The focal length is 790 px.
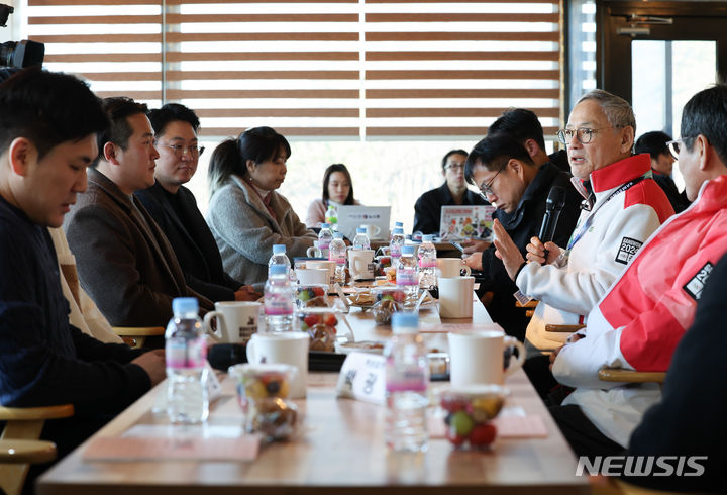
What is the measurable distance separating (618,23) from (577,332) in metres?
4.80

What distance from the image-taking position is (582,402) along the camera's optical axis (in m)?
1.89

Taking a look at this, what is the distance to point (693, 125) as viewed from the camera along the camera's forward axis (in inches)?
74.9

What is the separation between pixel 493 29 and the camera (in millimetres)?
6605

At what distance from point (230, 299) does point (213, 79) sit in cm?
371

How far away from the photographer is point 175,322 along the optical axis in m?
1.33

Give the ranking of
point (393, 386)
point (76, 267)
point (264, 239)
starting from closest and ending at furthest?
point (393, 386), point (76, 267), point (264, 239)

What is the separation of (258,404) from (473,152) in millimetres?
2543

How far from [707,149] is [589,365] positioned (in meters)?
0.58

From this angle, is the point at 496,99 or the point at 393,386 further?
the point at 496,99

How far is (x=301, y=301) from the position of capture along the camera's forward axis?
220 centimetres

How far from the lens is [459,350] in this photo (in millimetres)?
1328

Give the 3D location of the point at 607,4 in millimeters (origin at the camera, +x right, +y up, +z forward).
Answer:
(1946, 1938, 6328)

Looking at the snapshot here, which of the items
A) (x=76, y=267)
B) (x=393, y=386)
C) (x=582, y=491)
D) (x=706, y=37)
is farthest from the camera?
(x=706, y=37)

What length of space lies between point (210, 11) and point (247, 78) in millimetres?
620

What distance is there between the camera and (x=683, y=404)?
44.0 inches

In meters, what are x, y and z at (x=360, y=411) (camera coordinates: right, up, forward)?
(0.00, -0.26, 1.28)

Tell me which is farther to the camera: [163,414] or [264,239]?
[264,239]

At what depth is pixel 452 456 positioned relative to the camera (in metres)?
1.05

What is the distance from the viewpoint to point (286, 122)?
22.0 ft

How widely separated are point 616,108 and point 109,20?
16.9 feet

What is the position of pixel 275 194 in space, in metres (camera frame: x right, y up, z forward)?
(-0.55, 0.33, 4.90)

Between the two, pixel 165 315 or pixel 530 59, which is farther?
pixel 530 59
